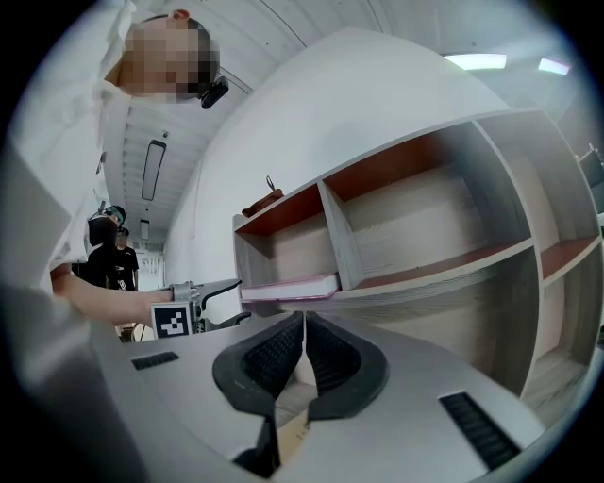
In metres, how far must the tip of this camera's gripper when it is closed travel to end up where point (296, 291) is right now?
0.14

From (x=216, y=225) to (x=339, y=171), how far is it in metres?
0.87

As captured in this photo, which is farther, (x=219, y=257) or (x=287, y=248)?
(x=219, y=257)

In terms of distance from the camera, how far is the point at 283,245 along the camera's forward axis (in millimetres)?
470

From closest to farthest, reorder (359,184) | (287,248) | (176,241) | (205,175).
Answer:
(359,184), (287,248), (205,175), (176,241)

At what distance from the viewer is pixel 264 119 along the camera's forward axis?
68.5cm

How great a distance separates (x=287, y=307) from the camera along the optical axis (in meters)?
0.43

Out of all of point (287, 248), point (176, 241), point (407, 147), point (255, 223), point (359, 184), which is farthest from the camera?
point (176, 241)

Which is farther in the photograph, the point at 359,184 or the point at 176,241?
the point at 176,241

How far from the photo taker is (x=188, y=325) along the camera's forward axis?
142 millimetres

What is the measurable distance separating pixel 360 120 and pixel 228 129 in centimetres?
133.1

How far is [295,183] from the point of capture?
1.565ft

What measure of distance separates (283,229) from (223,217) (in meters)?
0.54

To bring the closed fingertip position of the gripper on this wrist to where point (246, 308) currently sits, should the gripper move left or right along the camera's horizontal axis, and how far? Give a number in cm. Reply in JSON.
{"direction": "left", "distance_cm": 15.9}

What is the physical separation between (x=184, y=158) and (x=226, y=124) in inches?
39.16

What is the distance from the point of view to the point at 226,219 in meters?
0.76

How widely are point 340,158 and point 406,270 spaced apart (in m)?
0.35

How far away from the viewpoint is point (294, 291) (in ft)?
0.79

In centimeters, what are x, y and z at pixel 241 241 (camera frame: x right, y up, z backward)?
(-19.8, 0.1, -42.6)

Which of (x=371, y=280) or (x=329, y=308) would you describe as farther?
(x=329, y=308)

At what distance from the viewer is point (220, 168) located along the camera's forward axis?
3.140 feet

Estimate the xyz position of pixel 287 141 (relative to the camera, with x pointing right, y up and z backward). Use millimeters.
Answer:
(-72, 437, -534)

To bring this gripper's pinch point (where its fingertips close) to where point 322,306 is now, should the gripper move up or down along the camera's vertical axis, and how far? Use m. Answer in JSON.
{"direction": "down", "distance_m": 0.120}

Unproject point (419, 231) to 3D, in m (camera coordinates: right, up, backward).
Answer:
(0.248, 0.023, -0.256)

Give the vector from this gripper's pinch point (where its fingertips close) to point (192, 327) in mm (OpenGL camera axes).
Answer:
(-145, -63, -39)

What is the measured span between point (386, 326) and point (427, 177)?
35.4 centimetres

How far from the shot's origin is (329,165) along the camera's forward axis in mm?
404
